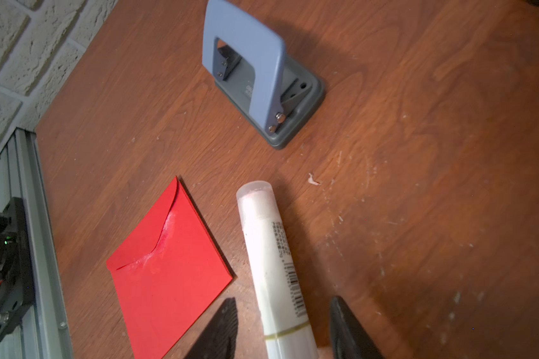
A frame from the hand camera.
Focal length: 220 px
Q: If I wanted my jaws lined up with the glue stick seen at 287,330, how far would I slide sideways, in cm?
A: right by 0.1
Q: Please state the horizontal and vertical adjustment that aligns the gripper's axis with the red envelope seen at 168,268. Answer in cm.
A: left by 9.7 / down by 4.7
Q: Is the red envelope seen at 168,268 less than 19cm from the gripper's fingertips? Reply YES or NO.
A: YES
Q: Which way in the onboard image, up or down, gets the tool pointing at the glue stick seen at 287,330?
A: down
